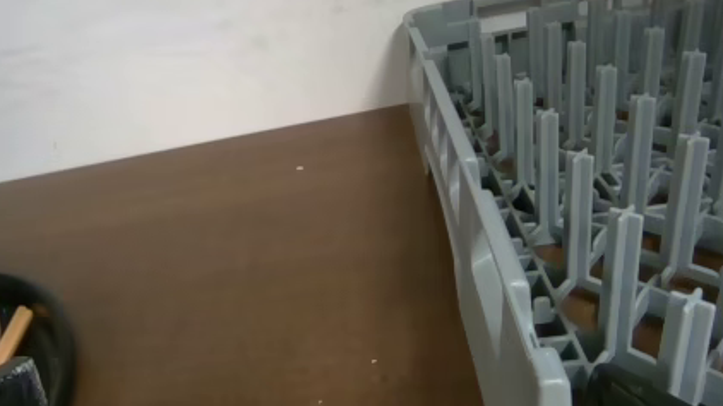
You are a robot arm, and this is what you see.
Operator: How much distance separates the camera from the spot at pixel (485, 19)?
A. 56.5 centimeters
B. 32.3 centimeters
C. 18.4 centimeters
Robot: A
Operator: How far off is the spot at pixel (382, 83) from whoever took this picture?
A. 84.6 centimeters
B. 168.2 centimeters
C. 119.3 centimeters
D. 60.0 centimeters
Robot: D
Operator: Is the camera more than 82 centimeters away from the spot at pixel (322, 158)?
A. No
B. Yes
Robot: A
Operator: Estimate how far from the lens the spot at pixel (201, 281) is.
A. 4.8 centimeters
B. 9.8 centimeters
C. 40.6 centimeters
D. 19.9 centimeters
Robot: C
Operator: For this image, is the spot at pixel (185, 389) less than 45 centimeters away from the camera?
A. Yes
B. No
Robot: A
